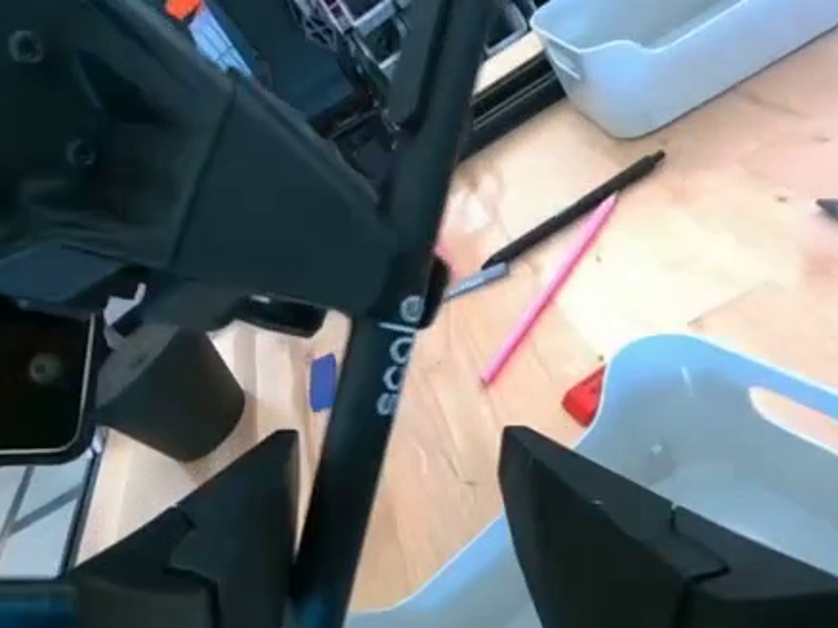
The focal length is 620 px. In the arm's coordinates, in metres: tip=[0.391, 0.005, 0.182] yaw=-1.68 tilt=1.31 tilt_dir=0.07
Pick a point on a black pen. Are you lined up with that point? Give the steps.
Black pen: at (577, 209)
Spot straight below the gripper: (397, 450)
Offset right in the picture ≈ 0.070 m
Offset up in the picture ≈ 0.326 m
Picture right, in the arm's axes = (cos(yaw), sin(yaw)) = (cos(-1.68), sin(-1.68)) = (-0.109, -0.994)
Picture up, in the arm's axes = (-sin(yaw), cos(yaw)) = (0.994, -0.109)
Move = offset right × picture right + offset up × picture up = 0.070 × (-0.109, -0.994) + 0.326 × (0.994, -0.109) = (0.316, -0.105) m
New position = tip + move = (0.391, 0.005) + (0.316, -0.105) = (0.707, -0.100) m
Length of the move = √(0.316² + (-0.105)²) = 0.333 m
Lined up (within 0.02 m)? 0.333 ≥ 0.02, so no
